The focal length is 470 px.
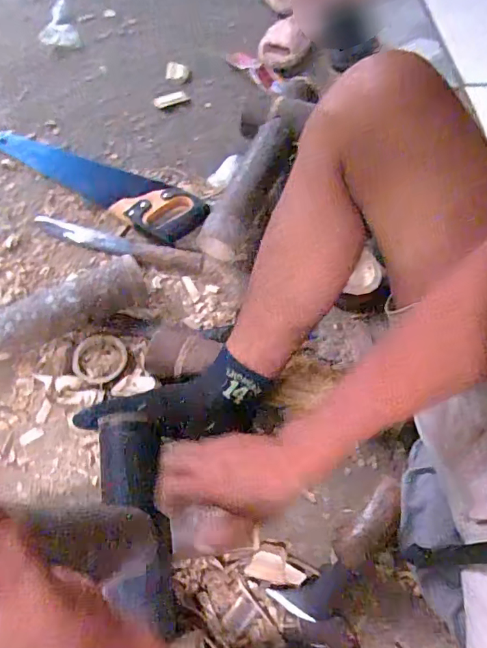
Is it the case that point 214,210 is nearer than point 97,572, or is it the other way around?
point 97,572

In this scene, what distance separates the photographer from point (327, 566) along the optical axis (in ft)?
1.834

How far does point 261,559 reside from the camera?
557 mm

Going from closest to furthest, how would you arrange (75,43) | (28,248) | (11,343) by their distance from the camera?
(11,343), (28,248), (75,43)

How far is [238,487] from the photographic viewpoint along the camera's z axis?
57.2 cm

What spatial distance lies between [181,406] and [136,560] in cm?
18.3

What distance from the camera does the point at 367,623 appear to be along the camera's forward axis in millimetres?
537

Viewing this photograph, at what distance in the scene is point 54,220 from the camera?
812mm

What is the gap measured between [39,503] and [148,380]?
0.209m

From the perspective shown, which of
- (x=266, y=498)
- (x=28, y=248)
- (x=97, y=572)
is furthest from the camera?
(x=28, y=248)

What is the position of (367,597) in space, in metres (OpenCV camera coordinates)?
(0.144, 0.322, 0.548)

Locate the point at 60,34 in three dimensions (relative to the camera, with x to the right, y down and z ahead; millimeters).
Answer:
(-406, -635, 1059)

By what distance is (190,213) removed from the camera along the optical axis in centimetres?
80.0

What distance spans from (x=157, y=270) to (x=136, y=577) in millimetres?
448

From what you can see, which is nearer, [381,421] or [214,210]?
[381,421]

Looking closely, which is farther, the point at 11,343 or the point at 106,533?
the point at 11,343

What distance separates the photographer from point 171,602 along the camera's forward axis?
20.59 inches

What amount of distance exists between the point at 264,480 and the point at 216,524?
7.9cm

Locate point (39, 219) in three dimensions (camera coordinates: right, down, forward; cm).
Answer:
(-35.3, -17.7, 80.9)

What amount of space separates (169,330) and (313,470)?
0.958 feet

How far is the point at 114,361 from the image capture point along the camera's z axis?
0.685 meters

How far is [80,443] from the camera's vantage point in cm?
62.6

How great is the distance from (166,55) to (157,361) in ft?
3.015
